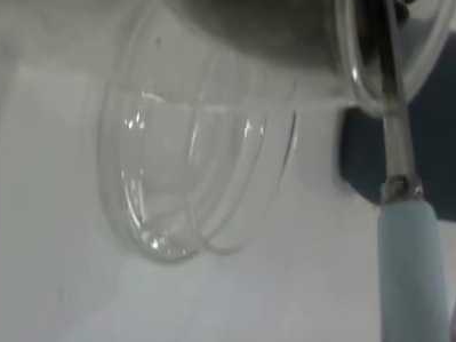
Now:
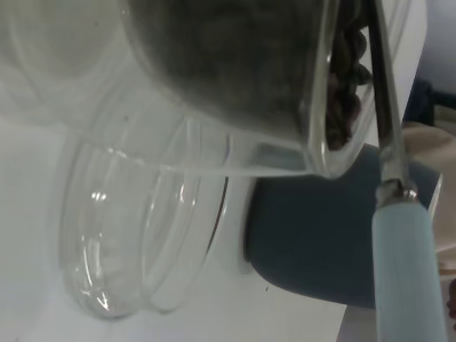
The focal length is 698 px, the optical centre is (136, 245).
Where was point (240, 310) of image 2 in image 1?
[336, 235]
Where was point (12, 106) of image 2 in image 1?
[12, 54]
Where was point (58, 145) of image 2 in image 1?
[78, 88]
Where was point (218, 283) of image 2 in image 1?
[304, 210]
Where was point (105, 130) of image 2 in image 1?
[136, 65]
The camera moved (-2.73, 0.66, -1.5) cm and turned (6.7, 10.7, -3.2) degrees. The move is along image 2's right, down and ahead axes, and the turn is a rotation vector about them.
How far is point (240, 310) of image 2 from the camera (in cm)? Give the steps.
In image 1: (336, 235)
Lens distortion: small
Corrected for the turn = (336, 235) rotated by (-6.7, -10.7, 3.2) degrees = (199, 323)
Shift in x = 199 - 240 = -41 px
Pixels from centre = 199 - 136 = 63 px
Depth = (focal length * move right - pixels from centre * move ahead) / shift = (698 * (-2.73) - 63 * (-1.5)) / (-41) = (-1905.54 - (-94.5)) / (-41) = -1811.04 / (-41) = 44.2 cm
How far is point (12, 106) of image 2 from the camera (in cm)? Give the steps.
In image 1: (12, 54)
Lens distortion: small
Corrected for the turn = (12, 54) rotated by (-6.7, -10.7, 3.2) degrees = (-115, 122)
Shift in x = -115 - 12 = -127 px
Pixels from centre = -115 - 136 = -251 px
Depth = (focal length * move right - pixels from centre * move ahead) / shift = (698 * (-2.73) - (-251) * (-1.5)) / (-127) = (-1905.54 - 376.5) / (-127) = -2282.04 / (-127) = 18.0 cm
